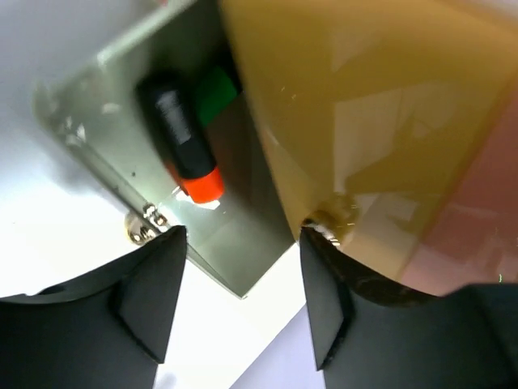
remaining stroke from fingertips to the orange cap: 2.6 in
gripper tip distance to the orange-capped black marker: 3.1 in
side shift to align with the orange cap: 1.2 in to the left
